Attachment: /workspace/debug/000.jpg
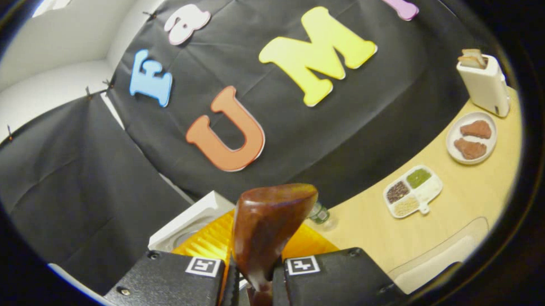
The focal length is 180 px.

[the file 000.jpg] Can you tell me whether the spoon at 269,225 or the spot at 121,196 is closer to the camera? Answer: The spoon at 269,225 is closest.
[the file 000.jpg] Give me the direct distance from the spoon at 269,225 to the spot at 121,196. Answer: Close to 110.6 cm.
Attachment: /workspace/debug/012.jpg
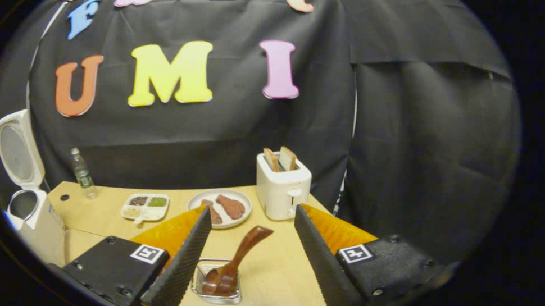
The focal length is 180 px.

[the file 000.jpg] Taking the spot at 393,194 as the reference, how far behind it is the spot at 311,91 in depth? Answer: Approximately 14.2 cm.
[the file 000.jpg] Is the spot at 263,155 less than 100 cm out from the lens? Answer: yes
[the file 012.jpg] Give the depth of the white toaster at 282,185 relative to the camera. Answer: The camera is 45.2 cm from the white toaster at 282,185.
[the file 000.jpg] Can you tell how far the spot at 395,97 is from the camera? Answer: The depth is 50.2 cm.
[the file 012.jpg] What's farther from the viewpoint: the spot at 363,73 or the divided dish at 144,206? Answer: The spot at 363,73, by depth.
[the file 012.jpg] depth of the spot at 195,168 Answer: Roughly 72.0 cm from the viewpoint.
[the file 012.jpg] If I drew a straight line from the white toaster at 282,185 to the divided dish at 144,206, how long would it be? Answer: About 45.3 cm, straight-line.
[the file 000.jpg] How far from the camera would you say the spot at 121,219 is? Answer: Roughly 63.6 cm.
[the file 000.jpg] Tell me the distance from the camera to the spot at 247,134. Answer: Maybe 67.2 cm.
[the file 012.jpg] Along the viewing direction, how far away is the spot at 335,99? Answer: Close to 87.3 cm.
